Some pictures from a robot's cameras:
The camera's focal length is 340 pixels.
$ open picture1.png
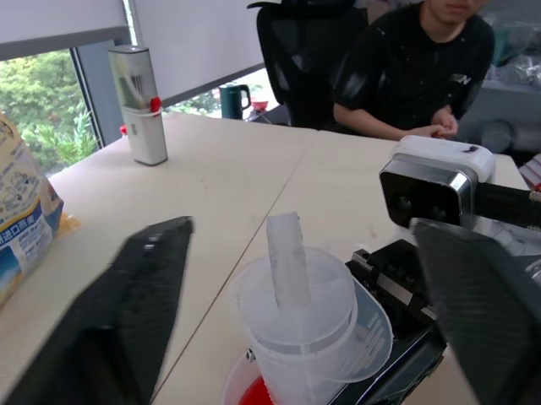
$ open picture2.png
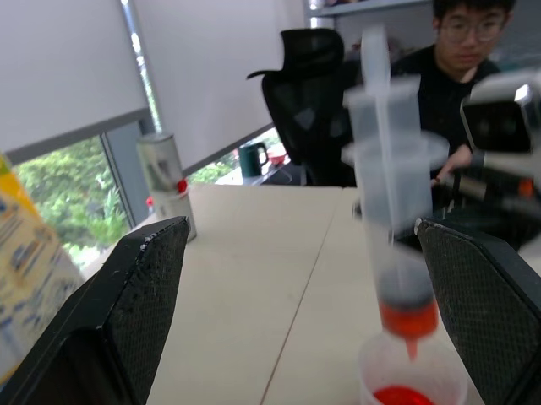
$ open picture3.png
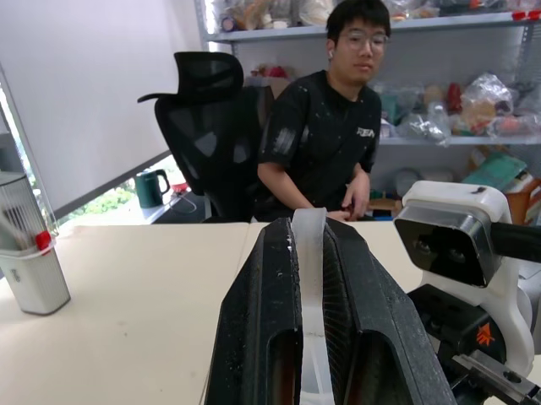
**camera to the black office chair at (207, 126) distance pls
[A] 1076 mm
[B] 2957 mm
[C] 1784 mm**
[A] 1076 mm

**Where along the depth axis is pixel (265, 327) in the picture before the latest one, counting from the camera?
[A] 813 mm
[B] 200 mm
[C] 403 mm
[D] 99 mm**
[C] 403 mm

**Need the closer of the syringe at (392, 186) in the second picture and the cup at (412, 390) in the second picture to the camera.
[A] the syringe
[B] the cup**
[A] the syringe

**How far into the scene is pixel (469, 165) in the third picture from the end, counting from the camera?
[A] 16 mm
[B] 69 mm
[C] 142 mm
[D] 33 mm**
[C] 142 mm

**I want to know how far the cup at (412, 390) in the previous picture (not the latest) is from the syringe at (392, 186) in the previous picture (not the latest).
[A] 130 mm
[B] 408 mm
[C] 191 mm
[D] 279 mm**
[C] 191 mm

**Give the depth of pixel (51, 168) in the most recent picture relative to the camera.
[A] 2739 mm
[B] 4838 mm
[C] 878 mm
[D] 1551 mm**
[C] 878 mm

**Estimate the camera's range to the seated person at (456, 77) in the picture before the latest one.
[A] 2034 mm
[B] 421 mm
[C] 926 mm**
[C] 926 mm

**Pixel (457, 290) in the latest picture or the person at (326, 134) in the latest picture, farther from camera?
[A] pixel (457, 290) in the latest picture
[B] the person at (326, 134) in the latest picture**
[B] the person at (326, 134) in the latest picture

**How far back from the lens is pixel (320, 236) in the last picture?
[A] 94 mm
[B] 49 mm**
[A] 94 mm

